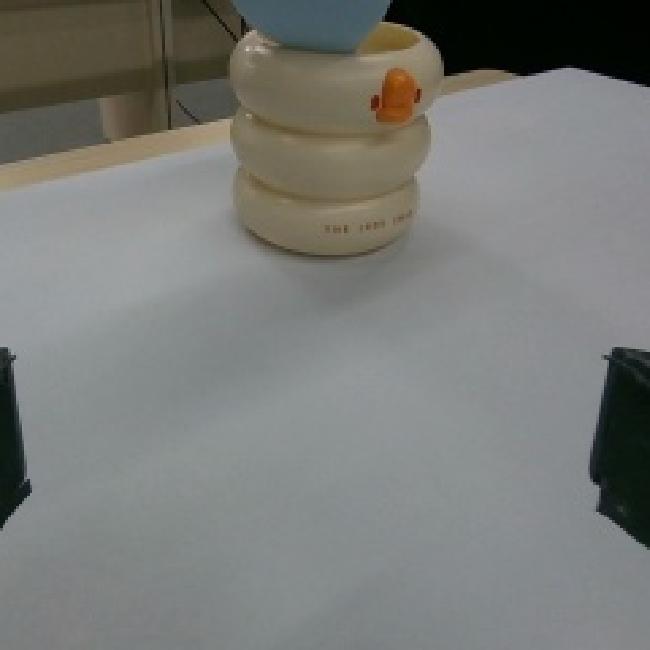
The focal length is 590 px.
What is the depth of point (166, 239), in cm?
32.3
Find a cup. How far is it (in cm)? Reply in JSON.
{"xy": [337, 134], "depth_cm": 26.5}
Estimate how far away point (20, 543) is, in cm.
17.5
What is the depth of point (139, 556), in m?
0.17
